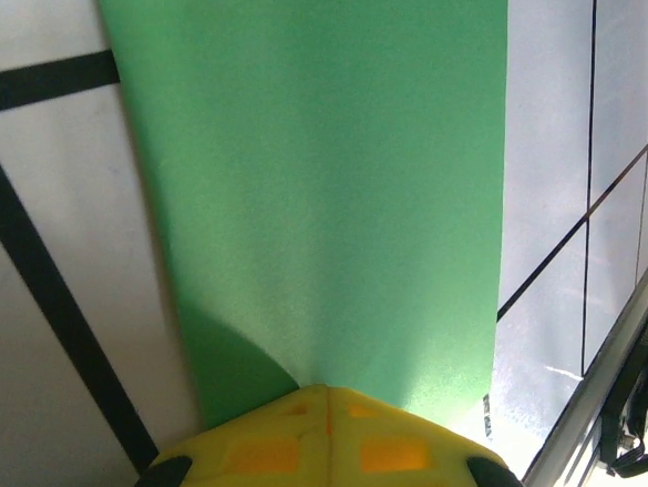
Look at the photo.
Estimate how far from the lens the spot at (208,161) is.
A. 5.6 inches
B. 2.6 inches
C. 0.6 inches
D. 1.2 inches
B
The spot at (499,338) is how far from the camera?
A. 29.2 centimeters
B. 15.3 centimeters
B
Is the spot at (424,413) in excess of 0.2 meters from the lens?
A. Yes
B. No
B
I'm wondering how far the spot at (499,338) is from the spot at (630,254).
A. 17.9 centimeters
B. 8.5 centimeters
A
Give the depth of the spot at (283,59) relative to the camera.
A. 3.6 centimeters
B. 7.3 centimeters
B
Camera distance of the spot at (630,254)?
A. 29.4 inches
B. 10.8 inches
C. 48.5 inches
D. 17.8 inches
B
